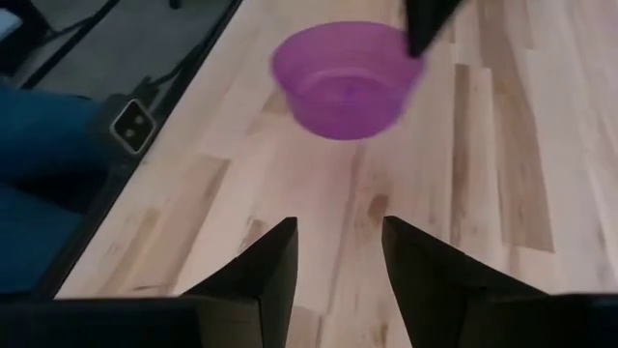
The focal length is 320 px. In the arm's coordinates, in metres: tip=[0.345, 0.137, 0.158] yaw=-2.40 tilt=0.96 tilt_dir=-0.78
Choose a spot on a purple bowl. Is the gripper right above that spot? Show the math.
Purple bowl: at (346, 72)
Going straight down, the gripper lands at: (342, 319)
Offset right in the picture ~ 0.012 m
Offset up in the picture ~ 0.198 m
Picture right, in the arm's axes = (cos(yaw), sin(yaw)) = (cos(-2.40), sin(-2.40)) = (-0.737, -0.675)
Picture up, in the arm's axes = (-sin(yaw), cos(yaw)) = (0.675, -0.737)
Move = offset right * picture right + offset up * picture up = 0.012 * (-0.737, -0.675) + 0.198 * (0.675, -0.737) = (0.125, -0.154) m
New position = tip + move = (0.345, 0.137) + (0.125, -0.154) = (0.470, -0.017) m
Distance to move = sqrt(0.125**2 + (-0.154)**2) = 0.198 m
Lined up (within 0.02 m)? 0.198 >= 0.02, so no
